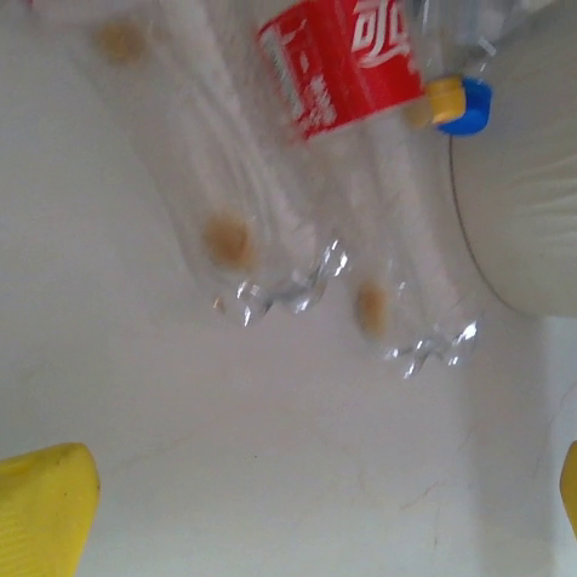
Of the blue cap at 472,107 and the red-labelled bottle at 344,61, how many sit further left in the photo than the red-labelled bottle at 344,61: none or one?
none
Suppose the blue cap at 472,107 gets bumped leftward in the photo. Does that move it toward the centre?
yes
